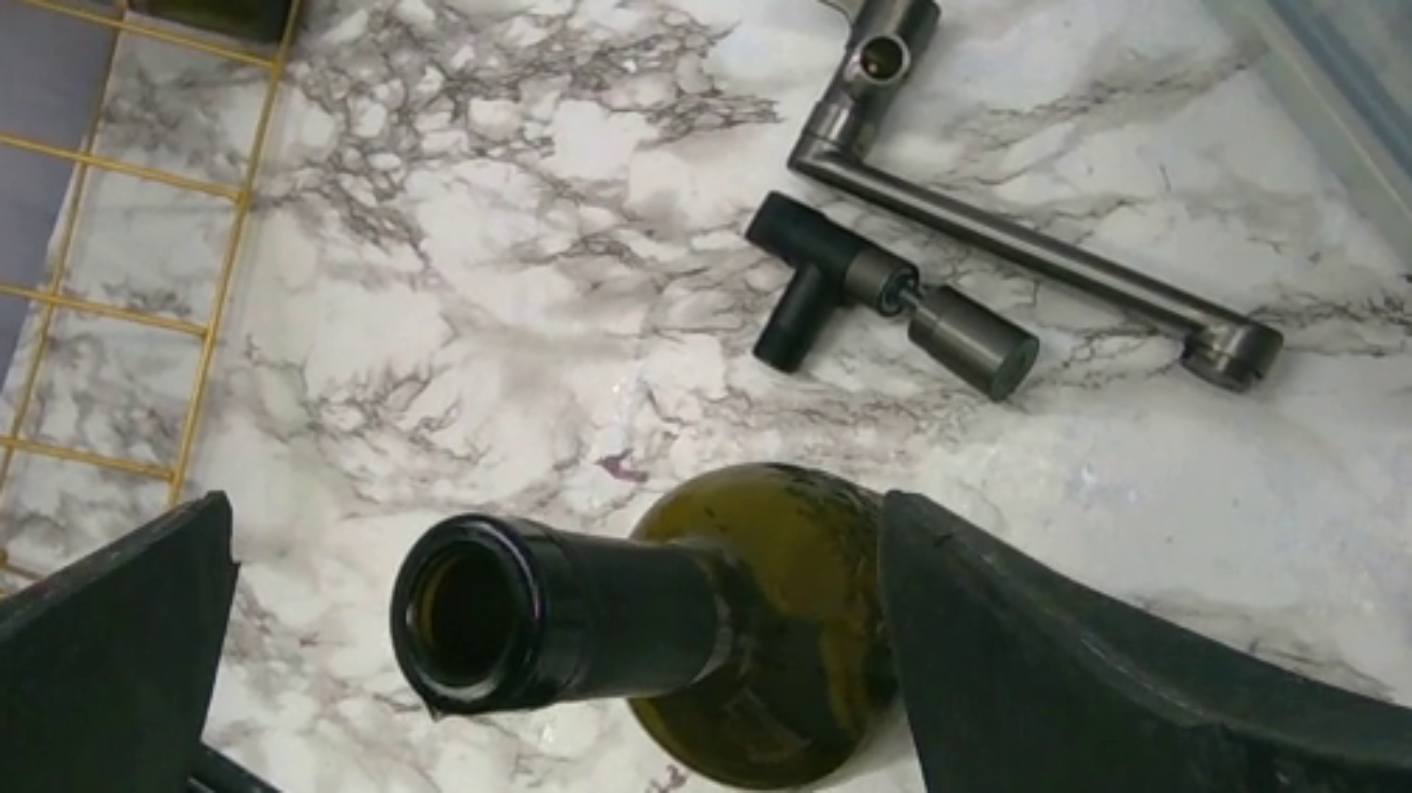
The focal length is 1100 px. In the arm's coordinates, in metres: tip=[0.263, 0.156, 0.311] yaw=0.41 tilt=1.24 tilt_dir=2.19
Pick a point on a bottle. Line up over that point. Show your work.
Bottle: pixel (732, 620)
Where the gripper would land: (796, 586)
Gap right in the picture ~ -0.007 m
Gap up in the picture ~ -0.008 m
Picture right, in the arm's axes = (cos(yaw), sin(yaw)) = (cos(0.41), sin(0.41)) = (0.917, 0.399)
Picture up, in the arm's axes = (-sin(yaw), cos(yaw)) = (-0.399, 0.917)
Move = gap right * picture right + gap up * picture up = -0.007 * (0.917, 0.399) + (-0.008) * (-0.399, 0.917) = (-0.003, -0.010) m
New position = tip + move = (0.263, 0.156) + (-0.003, -0.010) = (0.260, 0.146) m
Distance to move = sqrt((-0.003)**2 + (-0.010)**2) = 0.010 m
Lined up to begin with (within 0.02 m)? 0.010 < 0.02, so yes
